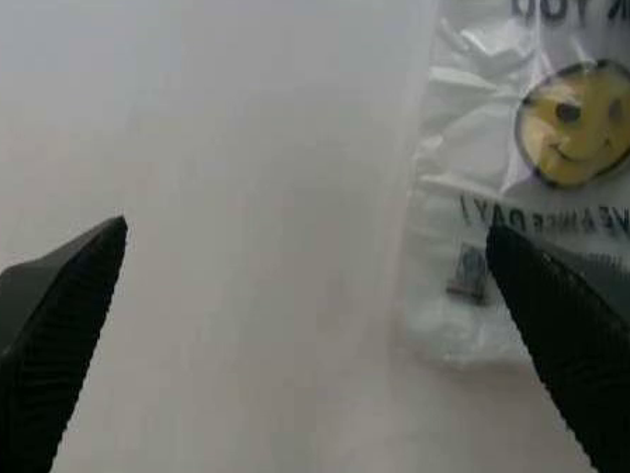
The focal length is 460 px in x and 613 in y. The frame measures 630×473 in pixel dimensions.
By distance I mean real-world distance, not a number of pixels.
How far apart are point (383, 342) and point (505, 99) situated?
0.817 feet

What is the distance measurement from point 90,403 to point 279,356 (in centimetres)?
26.3

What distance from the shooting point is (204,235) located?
0.53 metres

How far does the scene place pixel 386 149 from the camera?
1.686 feet

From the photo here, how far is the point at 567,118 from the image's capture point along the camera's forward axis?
1.587ft

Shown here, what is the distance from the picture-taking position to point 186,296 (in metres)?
0.55

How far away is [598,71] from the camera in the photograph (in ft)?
1.55

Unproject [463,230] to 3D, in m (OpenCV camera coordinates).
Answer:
(0.159, -0.005, 0.514)

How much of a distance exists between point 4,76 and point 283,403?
17.46 inches

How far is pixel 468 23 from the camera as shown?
46.5 centimetres

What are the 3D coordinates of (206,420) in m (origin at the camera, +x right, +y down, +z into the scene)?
(-0.147, 0.185, 0.599)

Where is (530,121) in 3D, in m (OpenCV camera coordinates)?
(0.217, -0.087, 0.485)

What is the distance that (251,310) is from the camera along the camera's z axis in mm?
558

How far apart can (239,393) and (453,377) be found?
273mm

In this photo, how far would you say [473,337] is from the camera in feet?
1.78

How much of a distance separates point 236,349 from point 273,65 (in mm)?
266

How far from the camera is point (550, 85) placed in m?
0.47

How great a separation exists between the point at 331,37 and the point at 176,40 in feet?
0.54
